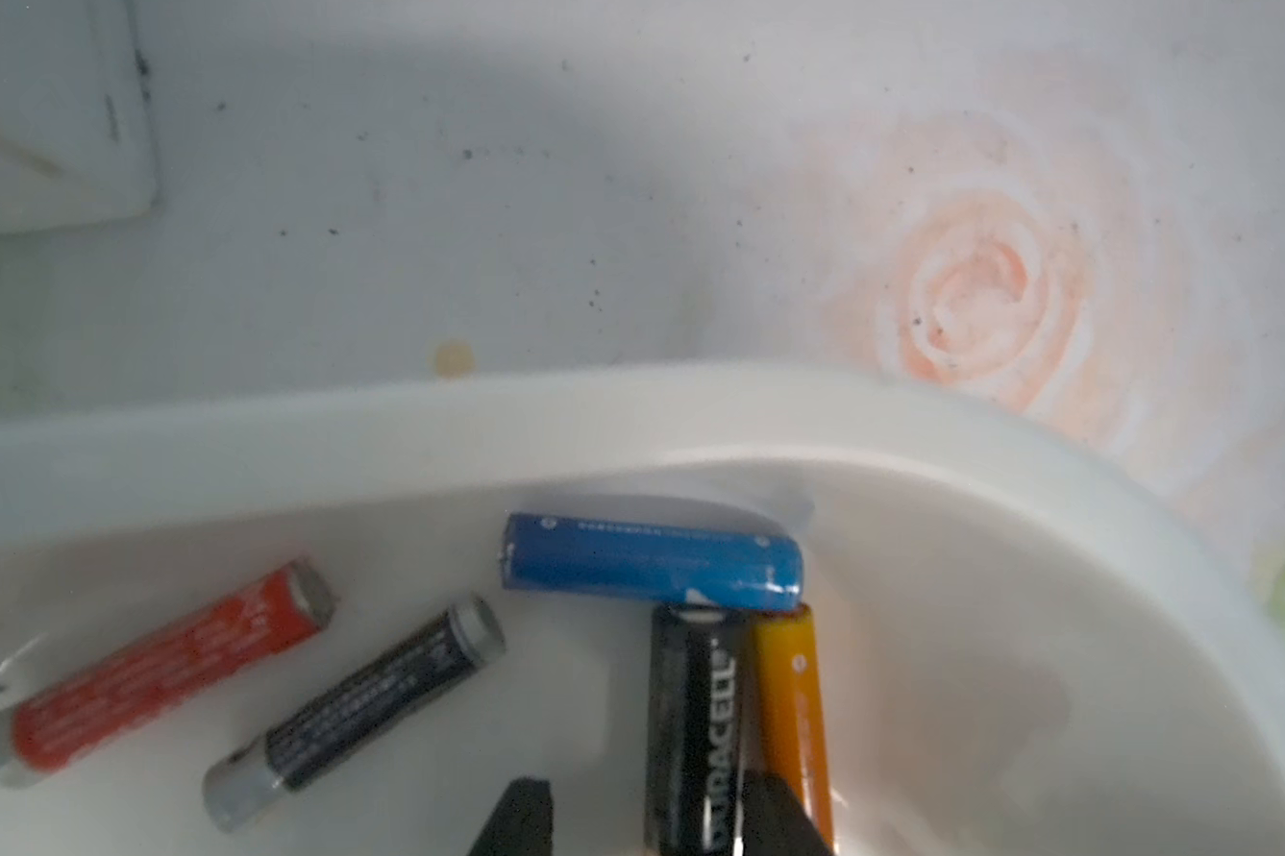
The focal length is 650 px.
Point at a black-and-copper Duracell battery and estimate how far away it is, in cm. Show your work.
Location: (694, 712)
Endpoints: (647, 780), (737, 783)
Size in pixels = √((737 - 647)² + (783 - 780)²) = 90 px
Real size ≈ 1.2 cm
Depth = focal length × real size / size in pixels = 650 × 1.2 / 90 = 8.7 cm
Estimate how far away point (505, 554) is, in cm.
9.0
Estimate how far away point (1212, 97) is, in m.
0.112
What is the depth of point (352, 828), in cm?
9.2
